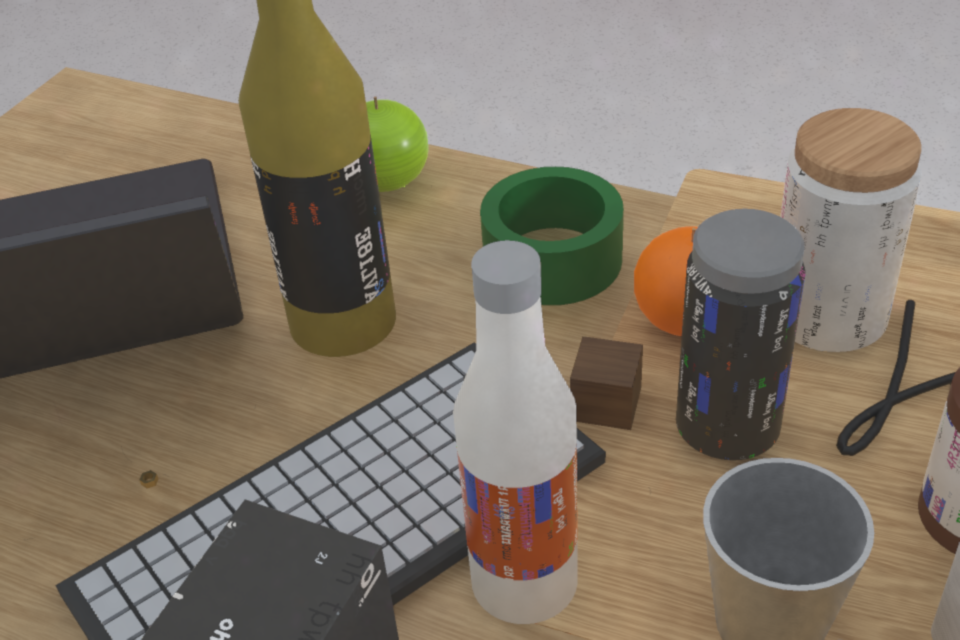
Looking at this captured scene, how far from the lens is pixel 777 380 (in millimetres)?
690

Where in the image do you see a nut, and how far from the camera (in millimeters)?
[148,476], 752 millimeters

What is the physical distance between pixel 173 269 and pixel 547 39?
1.752 meters

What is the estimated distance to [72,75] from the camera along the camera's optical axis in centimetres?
113.4

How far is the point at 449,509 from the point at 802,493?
0.200 m

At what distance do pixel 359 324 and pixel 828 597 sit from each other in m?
0.367

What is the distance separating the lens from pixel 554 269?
82.9cm

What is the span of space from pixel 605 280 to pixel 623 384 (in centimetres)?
13.9

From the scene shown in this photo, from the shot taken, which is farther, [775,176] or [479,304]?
[775,176]

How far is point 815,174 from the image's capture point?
717mm

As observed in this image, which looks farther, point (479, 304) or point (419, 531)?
point (419, 531)

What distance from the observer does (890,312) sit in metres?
0.798

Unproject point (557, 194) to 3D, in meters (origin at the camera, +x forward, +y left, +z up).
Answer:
(0.895, -0.058, 0.093)

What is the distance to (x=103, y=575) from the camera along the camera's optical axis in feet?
2.222

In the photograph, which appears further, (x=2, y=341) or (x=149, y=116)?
(x=149, y=116)

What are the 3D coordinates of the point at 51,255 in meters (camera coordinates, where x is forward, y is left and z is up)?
(0.678, 0.241, 0.036)

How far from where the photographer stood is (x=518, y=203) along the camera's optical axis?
2.923 ft

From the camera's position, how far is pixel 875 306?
76.9cm
